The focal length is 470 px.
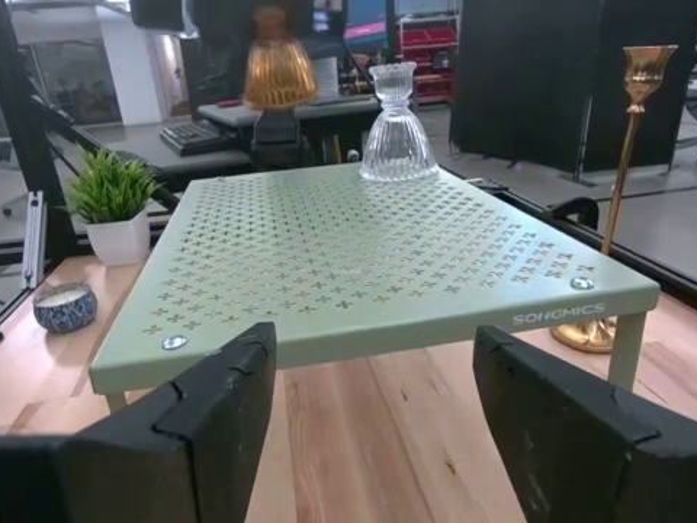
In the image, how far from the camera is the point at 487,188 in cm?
86.3

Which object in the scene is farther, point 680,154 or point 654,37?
point 680,154

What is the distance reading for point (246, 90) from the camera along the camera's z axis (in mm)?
395

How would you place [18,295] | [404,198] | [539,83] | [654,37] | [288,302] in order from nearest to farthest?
[288,302] → [404,198] → [18,295] → [654,37] → [539,83]

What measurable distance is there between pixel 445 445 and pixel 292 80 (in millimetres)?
302

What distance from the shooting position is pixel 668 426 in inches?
2.49

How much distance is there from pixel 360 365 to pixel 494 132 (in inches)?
195.24

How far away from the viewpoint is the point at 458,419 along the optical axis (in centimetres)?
35.1

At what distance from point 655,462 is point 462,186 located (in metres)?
0.326

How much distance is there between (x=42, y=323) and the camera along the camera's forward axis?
1.631 ft

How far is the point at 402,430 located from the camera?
13.52 inches

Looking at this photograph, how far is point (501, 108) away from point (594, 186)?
1375 mm

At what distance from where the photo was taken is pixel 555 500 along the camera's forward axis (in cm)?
7.5

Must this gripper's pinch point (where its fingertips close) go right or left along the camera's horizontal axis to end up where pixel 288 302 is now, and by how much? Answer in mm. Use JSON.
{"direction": "left", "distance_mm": 34}

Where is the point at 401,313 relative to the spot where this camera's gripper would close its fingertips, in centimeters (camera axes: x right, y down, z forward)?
(1.5, 0.2, 8.3)

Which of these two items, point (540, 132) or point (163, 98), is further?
point (540, 132)

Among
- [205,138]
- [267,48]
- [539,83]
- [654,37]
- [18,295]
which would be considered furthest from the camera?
[539,83]

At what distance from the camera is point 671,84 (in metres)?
3.807

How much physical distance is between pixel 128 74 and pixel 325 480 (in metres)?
4.329

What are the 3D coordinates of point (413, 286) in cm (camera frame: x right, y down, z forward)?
(2.9, 1.2, 21.4)

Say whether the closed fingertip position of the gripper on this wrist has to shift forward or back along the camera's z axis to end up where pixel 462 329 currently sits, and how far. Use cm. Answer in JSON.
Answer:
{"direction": "forward", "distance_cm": 8.1}

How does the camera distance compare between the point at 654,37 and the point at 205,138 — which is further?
the point at 654,37

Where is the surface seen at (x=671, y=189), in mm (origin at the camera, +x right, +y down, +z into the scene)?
(2440, -543, 3620)

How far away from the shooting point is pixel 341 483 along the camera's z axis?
0.993ft

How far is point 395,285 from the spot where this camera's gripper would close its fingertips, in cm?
10.9

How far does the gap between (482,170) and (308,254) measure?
468.4 centimetres

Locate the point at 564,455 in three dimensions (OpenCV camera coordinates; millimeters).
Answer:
(33, 30, 73)
